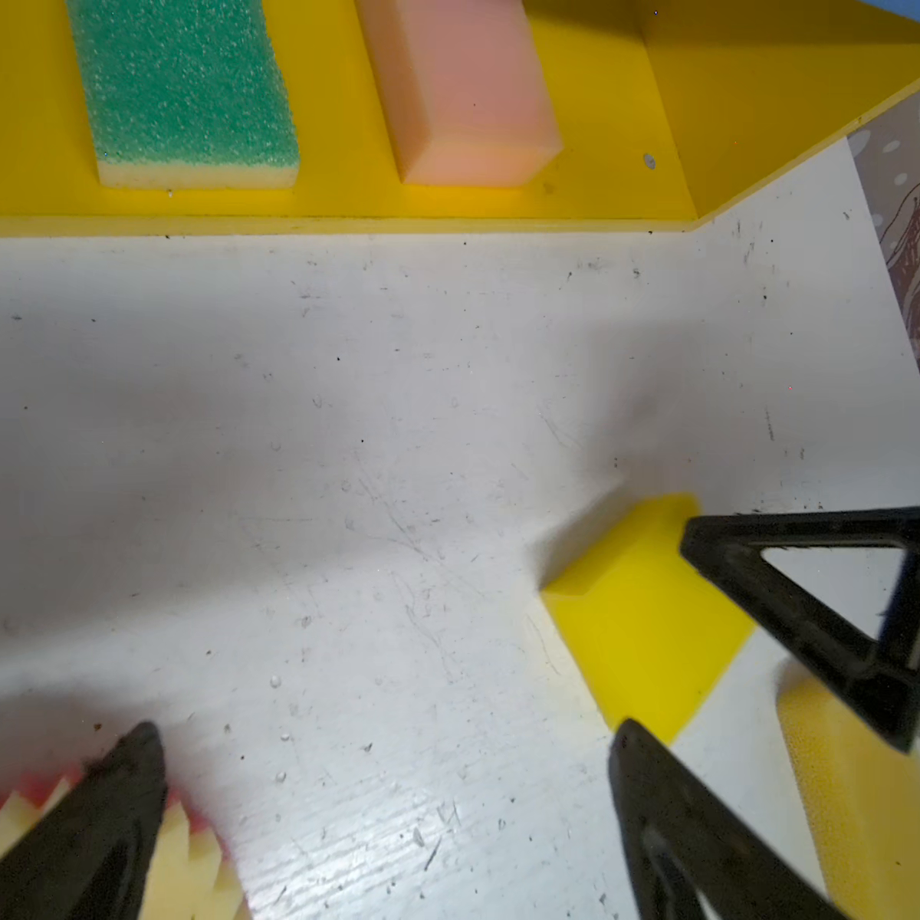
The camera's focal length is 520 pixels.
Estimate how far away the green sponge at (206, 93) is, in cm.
17.4
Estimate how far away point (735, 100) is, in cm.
29.1
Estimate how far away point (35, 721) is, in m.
0.156
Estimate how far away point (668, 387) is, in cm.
29.9
